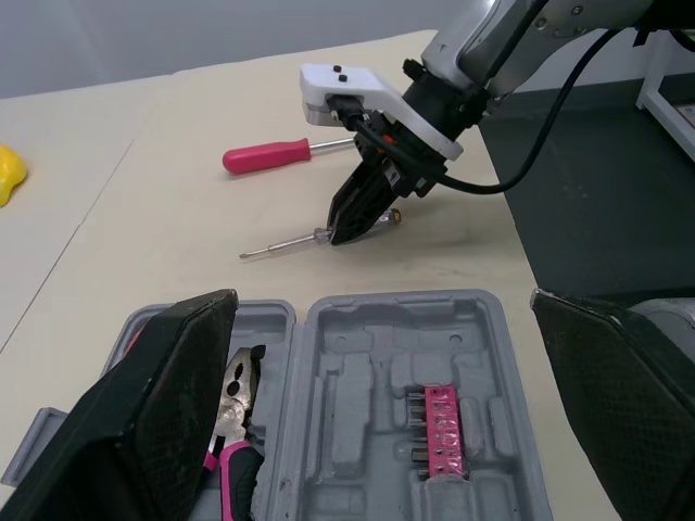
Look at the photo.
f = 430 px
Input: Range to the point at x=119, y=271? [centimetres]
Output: ~34.5 cm
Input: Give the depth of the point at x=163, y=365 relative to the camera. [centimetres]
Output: ~6.3 cm
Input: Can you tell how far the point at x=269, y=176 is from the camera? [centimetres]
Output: ~40.6 cm
